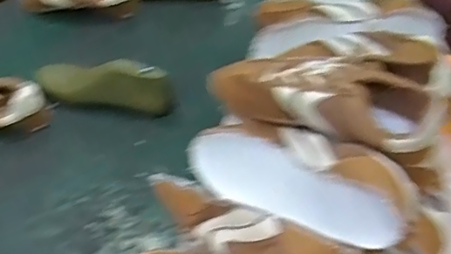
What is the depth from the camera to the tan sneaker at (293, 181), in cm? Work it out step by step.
Edge pixels: (189, 145), (401, 239)
Actual span across the line of sight ≈ 22.5 cm
Span in the image = sqrt((401 - 189)^2 + (239 - 145)^2) = 232 px
Focal length ≈ 530 px
Depth = focal length * actual span / span in the image = 530 * 22.5 / 232 = 51.4 cm
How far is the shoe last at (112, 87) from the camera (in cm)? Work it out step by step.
Edge pixels: (34, 73), (173, 92)
Actual span across the line of sight ≈ 22.0 cm
Span in the image = sqrt((173 - 34)^2 + (92 - 73)^2) = 140 px
Depth = focal length * actual span / span in the image = 530 * 22.0 / 140 = 83.3 cm
